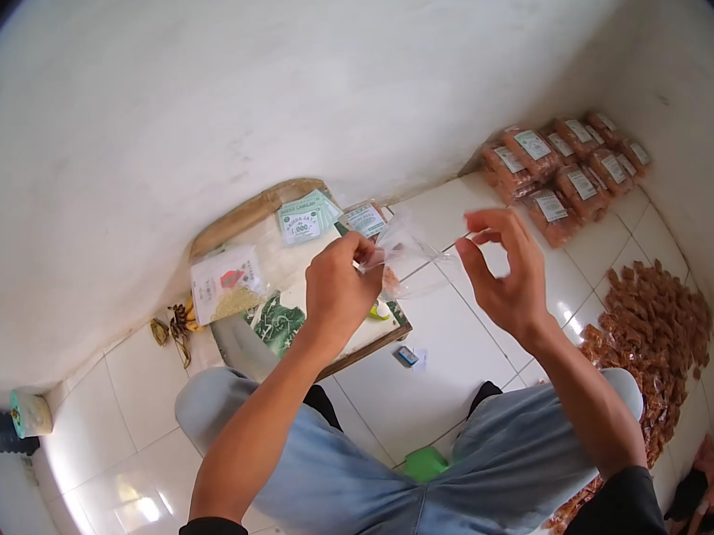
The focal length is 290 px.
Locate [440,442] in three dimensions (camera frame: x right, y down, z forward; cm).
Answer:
(21.0, 44.0, 60.9)

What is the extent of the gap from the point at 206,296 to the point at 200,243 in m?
0.130

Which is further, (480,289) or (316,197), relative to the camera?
(316,197)

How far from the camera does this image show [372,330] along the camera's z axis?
564 mm

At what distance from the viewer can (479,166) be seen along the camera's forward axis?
2.721 feet

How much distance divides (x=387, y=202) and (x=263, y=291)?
472 mm

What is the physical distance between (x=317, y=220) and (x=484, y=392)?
580mm

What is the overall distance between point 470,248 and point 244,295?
49.6 centimetres

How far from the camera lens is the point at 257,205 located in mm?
629

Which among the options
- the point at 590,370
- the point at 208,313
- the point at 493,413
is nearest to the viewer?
the point at 590,370

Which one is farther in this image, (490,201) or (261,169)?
(490,201)

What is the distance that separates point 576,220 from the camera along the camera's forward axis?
0.719 meters

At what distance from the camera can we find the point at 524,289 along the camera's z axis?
223mm

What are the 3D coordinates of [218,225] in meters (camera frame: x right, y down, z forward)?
(-0.322, -0.100, 0.612)

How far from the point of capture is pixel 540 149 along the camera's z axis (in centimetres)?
69.8

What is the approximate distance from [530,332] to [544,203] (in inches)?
28.48

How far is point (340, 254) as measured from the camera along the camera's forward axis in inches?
11.82

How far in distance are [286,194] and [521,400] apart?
0.674 meters

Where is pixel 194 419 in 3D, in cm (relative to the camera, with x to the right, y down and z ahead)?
(-19.2, 17.5, 26.5)

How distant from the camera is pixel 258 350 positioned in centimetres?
57.3

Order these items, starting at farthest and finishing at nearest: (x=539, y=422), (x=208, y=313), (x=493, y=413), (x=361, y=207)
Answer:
(x=361, y=207) → (x=208, y=313) → (x=493, y=413) → (x=539, y=422)

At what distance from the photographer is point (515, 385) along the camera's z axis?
25.17 inches

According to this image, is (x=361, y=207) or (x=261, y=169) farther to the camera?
(x=361, y=207)
